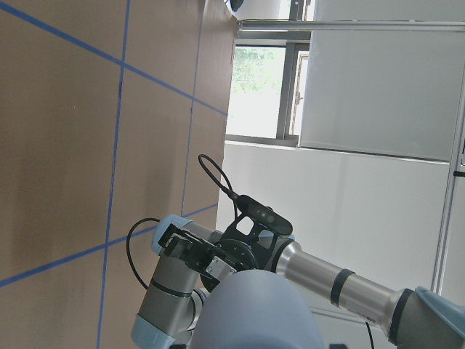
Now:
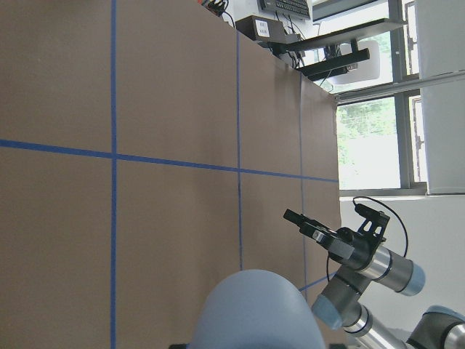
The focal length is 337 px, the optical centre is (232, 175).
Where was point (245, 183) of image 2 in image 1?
[127, 83]
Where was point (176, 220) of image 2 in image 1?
[25, 104]
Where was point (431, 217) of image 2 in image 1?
[297, 167]
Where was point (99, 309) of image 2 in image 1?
out of view
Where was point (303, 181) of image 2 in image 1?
[194, 104]
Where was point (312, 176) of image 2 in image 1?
[204, 101]
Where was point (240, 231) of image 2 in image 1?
[115, 141]
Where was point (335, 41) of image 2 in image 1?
out of view
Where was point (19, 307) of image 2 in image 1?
out of view
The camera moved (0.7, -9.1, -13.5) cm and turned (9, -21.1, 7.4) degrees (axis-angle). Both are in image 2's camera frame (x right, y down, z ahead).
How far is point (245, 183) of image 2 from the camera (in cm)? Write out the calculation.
In image 1: (127, 83)
Lens distortion: small
Corrected for the turn = (127, 83) rotated by (-9, 21.1, -7.4) degrees = (249, 147)
Shift in y = 147 - 183 = -36 px
Pixels from centre = 147 - 175 = -28 px
Depth = (focal length × move down - pixels from centre × move ahead) / shift = (337 × (-9.1) - (-28) × (-13.5)) / (-36) = (-3066.7 - 378) / (-36) = -3444.7 / (-36) = 95.7 cm
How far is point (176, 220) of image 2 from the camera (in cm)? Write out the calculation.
In image 1: (25, 104)
Lens distortion: small
Corrected for the turn = (25, 104) rotated by (-9, 21.1, -7.4) degrees = (168, 180)
Shift in y = 180 - 220 = -40 px
Pixels from centre = 180 - 175 = 5 px
Depth = (focal length × move down - pixels from centre × move ahead) / shift = (337 × (-9.1) - 5 × (-13.5)) / (-40) = (-3066.7 - (-67.5)) / (-40) = -2999.2 / (-40) = 75.0 cm
